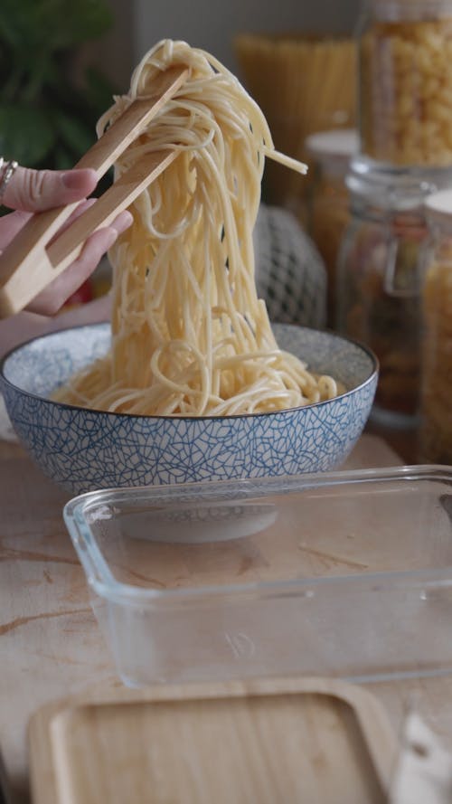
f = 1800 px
3D distance between the spot at pixel column 229, row 369 and the glass jar located at column 330, row 199 = 0.5 meters
sensor-to-jar lid located at column 334, row 146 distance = 1.5 meters
the spot at pixel column 227, row 23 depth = 1.9 meters
real distance the jar lid located at column 334, row 146 to the spot at pixel column 227, row 23 = 0.5 meters
deeper object, the glass jar located at column 330, row 199 vs the spot at pixel column 337, row 588 = the glass jar located at column 330, row 199
straight-line distance the spot at pixel column 337, row 588 to the spot at pixel column 416, row 231 = 0.5 meters
distance camera to the spot at pixel column 229, row 369 = 1.1 meters
